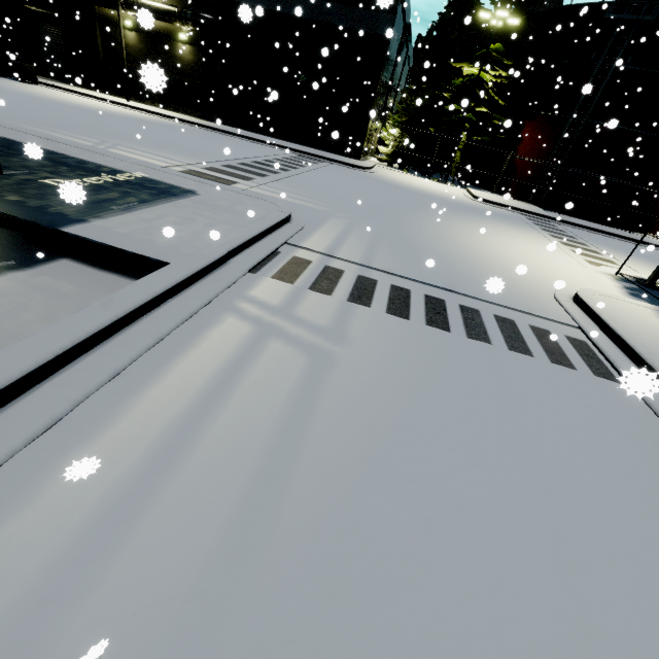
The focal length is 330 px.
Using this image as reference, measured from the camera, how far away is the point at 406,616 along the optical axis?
210cm

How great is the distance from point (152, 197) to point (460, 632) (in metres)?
8.51

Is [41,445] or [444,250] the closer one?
[41,445]

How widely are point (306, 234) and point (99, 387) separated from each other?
6166 millimetres

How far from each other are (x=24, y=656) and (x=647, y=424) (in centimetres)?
649

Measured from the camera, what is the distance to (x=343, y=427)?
3283 millimetres

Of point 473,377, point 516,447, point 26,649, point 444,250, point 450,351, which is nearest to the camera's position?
point 26,649

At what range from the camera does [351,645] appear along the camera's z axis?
1.93 m

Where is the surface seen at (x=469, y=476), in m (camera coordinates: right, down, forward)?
(1.32, 1.39, 3.11)

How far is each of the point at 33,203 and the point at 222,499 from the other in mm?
6293

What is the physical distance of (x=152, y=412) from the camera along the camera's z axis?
9.73ft

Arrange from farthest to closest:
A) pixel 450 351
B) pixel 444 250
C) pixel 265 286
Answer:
pixel 444 250 > pixel 265 286 > pixel 450 351

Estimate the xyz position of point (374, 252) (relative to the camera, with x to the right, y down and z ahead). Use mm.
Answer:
(1110, -1901, 8164)

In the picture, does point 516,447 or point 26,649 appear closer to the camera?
point 26,649

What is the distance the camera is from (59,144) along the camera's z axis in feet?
31.1

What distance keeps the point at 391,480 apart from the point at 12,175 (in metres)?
8.90

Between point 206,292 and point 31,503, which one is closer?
point 31,503

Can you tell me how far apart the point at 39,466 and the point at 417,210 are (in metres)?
14.7

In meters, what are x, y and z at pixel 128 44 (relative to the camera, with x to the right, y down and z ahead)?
(-15.52, -21.95, 25.41)

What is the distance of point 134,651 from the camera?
1.73 m

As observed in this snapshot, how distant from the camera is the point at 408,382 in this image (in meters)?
4.11

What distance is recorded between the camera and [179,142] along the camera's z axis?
52.7 ft

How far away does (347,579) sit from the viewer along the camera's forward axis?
2211 millimetres
